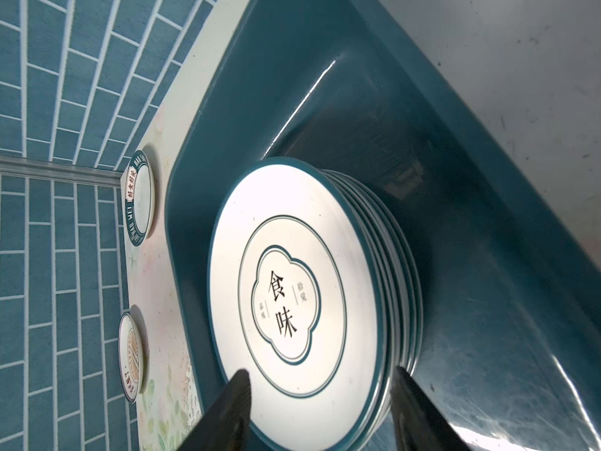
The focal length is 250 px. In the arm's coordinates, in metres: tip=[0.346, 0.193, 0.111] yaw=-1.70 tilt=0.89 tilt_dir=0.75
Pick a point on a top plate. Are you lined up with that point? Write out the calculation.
Top plate: pixel (289, 281)
Spot straight below the gripper: (369, 350)
Error right in the picture ~ -0.071 m
Error up in the picture ~ 0.024 m
Picture right, in the arm's axes = (cos(yaw), sin(yaw)) = (cos(-1.70), sin(-1.70)) = (-0.129, -0.992)
Picture up, in the arm's axes = (-sin(yaw), cos(yaw)) = (0.992, -0.129)
Move = error right * picture right + error up * picture up = -0.071 * (-0.129, -0.992) + 0.024 * (0.992, -0.129) = (0.033, 0.067) m
Target = tip + move = (0.346, 0.193) + (0.033, 0.067) = (0.379, 0.260) m
Distance to move = sqrt(0.033**2 + 0.067**2) = 0.075 m
Lined up (within 0.02 m)? 0.075 >= 0.02, so no
